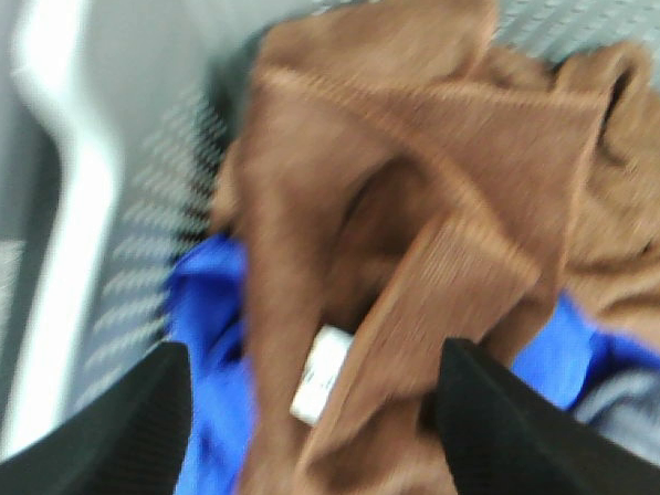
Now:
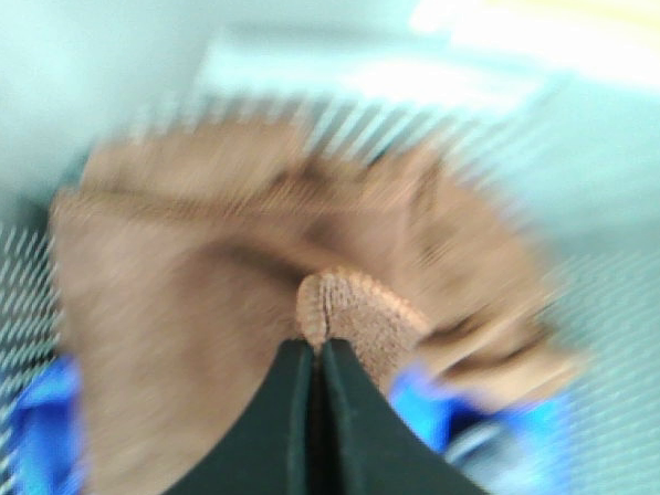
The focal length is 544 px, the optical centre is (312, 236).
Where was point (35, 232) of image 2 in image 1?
[213, 82]
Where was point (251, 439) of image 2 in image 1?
on the gripper
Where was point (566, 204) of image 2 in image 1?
out of view
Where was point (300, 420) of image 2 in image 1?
on the gripper
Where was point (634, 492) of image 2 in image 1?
out of view
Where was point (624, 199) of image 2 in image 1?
out of view
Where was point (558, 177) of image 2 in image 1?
out of view
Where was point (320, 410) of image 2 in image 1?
on the gripper
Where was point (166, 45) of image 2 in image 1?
out of view
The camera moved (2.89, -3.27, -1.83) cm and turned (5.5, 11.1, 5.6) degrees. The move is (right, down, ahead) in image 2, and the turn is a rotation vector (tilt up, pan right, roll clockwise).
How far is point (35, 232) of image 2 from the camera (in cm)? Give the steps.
In image 1: (213, 82)
Lens distortion: small
With the camera's turn undone = (213, 82) rotated by (-5.5, -11.1, -5.6) degrees = (89, 146)
Disparity in y = 146 - 232 = -86 px
Pixels from centre = 146 - 236 = -90 px
Depth = (focal length * move down - pixels from centre * move ahead) / disparity = (544 * (-3.27) - (-90) * (-1.83)) / (-86) = (-1778.88 - 164.7) / (-86) = -1943.58 / (-86) = 22.6 cm
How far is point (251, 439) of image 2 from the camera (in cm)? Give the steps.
In image 1: it moves with the camera, so can't triangulate
Depth by eye ≈ 7.9 cm
